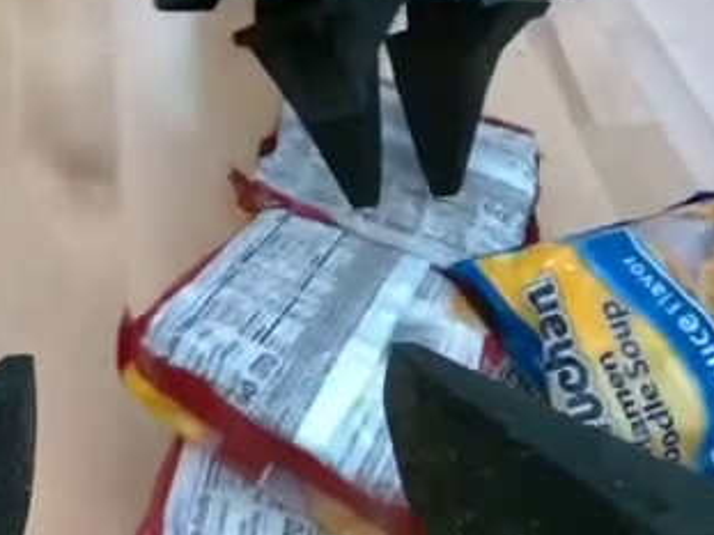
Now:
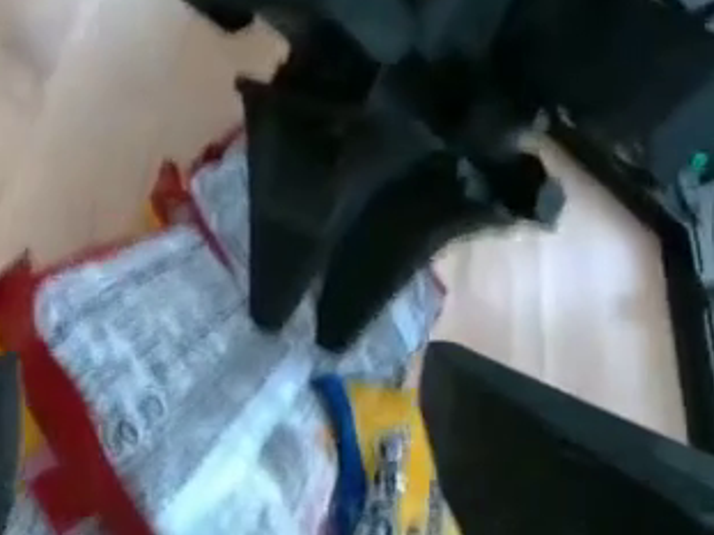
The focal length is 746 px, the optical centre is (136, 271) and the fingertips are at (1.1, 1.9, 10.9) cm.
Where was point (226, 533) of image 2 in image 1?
[361, 428]
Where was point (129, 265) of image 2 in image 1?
[219, 268]
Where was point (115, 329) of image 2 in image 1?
[217, 322]
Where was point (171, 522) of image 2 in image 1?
[309, 437]
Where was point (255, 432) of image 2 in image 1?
[375, 337]
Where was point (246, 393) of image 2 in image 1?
[361, 310]
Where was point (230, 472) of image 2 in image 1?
[354, 380]
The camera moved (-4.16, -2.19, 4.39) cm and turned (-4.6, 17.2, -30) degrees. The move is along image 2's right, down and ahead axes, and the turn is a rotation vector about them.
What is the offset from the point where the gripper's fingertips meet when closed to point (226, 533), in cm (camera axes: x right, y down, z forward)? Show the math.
Match in image 1: (361, 428)
Lens distortion: small
With the camera's turn undone = (361, 428) rotated by (4.6, -17.2, 30) degrees = (51, 396)
Disparity in x = 51 − 226 = -175 px
Pixels from centre = 51 − 136 = -85 px
Depth = (focal length × move right − pixels from centre × move ahead) / disparity = (746 × (-4.16) − (-85) × 4.39) / (-175) = (-3103.36 − (-373.15)) / (-175) = -2730.21 / (-175) = 15.6 cm
Right of the camera = (x − centre x) × depth / focal length = (226 − 136) × 15.6 / 746 = 1.9 cm
Down from the camera = (y − centre y) × depth / focal length = (533 − 271) × 15.6 / 746 = 5.5 cm
Offset = (right, down, depth) − fingertips = (1.9, 5.5, 15.6) − (1.1, 1.9, 10.9) = (0.8, 3.6, 4.7) cm
Would the fingertips close on that exact spot? no
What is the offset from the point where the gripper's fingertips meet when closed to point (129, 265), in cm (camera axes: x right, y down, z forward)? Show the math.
Match in image 1: (219, 268)
Lens distortion: small
With the camera's turn undone = (219, 268) rotated by (4.6, -17.2, 30) degrees = (9, 194)
Disparity in x = 9 − 129 = -120 px
Pixels from centre = 9 − 136 = -127 px
Depth = (focal length × move right − pixels from centre × move ahead) / disparity = (746 × (-4.16) − (-127) × 4.39) / (-120) = (-3103.36 − (-557.53)) / (-120) = -2545.83 / (-120) = 21.2 cm
Right of the camera = (x − centre x) × depth / focal length = (129 − 136) × 21.2 / 746 = -0.2 cm
Down from the camera = (y − centre y) × depth / focal length = (265 − 271) × 21.2 / 746 = -0.2 cm
Offset = (right, down, depth) − fingertips = (-0.2, -0.2, 21.2) − (1.1, 1.9, 10.9) = (-1.3, -2.1, 10.3) cm
Would the fingertips close on that exact spot? no
